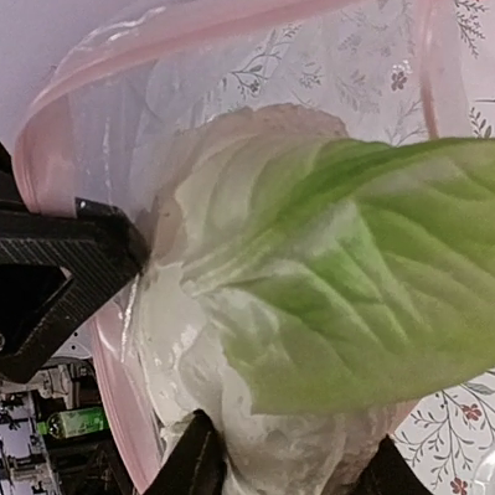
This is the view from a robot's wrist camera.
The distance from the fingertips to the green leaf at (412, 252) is 0.06 metres.
